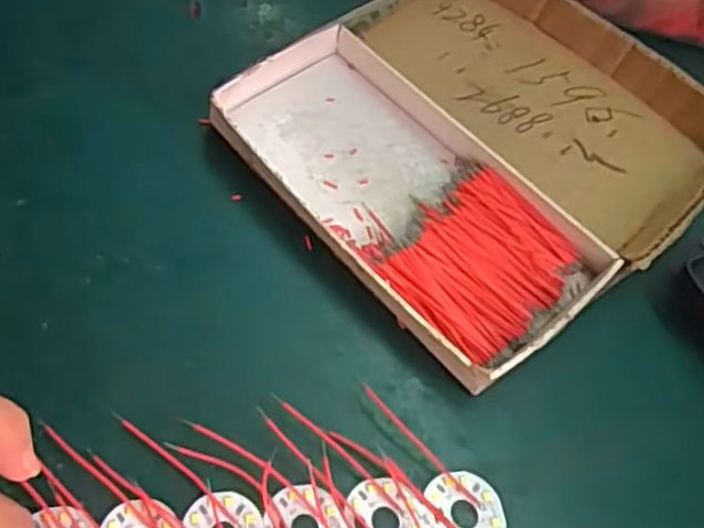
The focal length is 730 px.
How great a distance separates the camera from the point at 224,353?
320 mm

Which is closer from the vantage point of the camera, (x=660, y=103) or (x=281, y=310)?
(x=281, y=310)

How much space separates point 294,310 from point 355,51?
0.520 feet

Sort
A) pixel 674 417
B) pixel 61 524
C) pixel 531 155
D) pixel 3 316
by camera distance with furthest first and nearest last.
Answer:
pixel 531 155 → pixel 674 417 → pixel 3 316 → pixel 61 524

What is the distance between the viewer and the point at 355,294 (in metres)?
0.344

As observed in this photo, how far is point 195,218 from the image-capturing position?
35.1 cm

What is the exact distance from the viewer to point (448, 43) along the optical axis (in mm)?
416

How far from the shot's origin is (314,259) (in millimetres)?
349

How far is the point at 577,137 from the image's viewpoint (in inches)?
15.63

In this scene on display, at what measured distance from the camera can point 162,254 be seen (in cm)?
33.8

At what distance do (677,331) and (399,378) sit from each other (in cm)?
12.9

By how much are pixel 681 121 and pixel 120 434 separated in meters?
0.320

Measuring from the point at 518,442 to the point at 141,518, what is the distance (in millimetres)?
152

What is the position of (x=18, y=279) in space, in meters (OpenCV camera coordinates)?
(-0.150, 0.008, 0.316)

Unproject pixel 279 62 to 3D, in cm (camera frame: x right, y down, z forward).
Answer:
(-3.9, -10.7, 37.9)

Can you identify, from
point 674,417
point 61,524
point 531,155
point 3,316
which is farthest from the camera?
point 531,155

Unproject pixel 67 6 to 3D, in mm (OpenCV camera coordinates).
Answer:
(-168, -152, 402)

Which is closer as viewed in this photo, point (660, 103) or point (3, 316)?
point (3, 316)

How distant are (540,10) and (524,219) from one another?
14.3cm

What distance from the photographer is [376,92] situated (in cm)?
40.0

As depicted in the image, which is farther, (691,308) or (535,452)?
(691,308)

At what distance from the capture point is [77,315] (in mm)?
314

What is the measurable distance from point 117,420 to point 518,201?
0.208 metres
